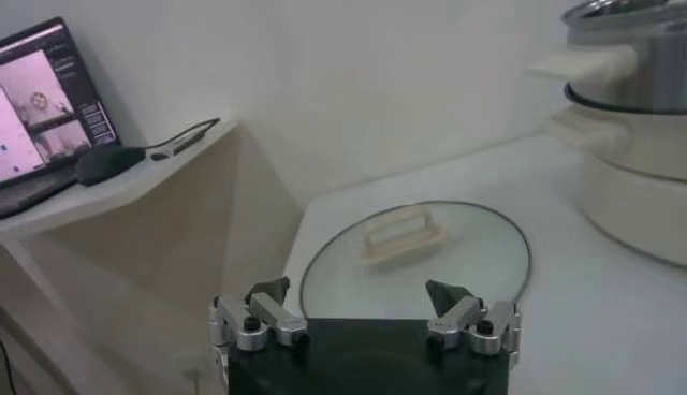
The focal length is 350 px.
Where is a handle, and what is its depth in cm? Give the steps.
Position in the image: (397, 240)
Endpoints: (395, 211), (407, 256)
Apparent size = √((407 − 395)² + (256 − 211)²) = 47 px
True size ≈ 5.6 cm
Distance = focal length × true size / apparent size = 350 × 5.6 / 47 = 41.7 cm
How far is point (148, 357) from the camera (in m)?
0.99
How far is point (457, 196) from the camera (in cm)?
54.7
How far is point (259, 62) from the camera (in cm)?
63.0
